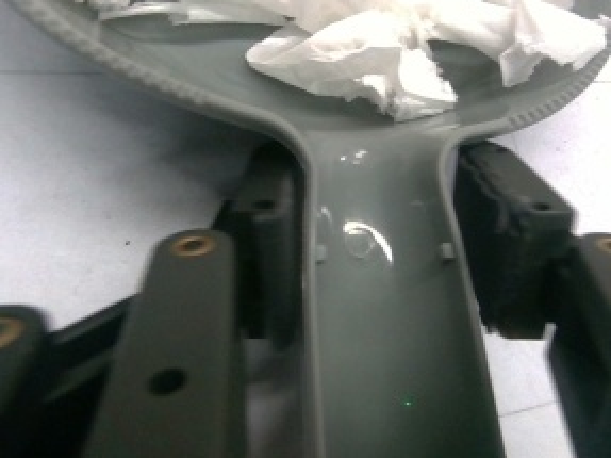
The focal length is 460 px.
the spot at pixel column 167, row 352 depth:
55 mm
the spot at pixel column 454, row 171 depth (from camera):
94 mm
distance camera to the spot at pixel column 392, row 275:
85 mm
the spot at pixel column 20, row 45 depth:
111 mm
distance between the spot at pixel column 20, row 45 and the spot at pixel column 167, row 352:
93 mm
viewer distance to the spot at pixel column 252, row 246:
77 mm
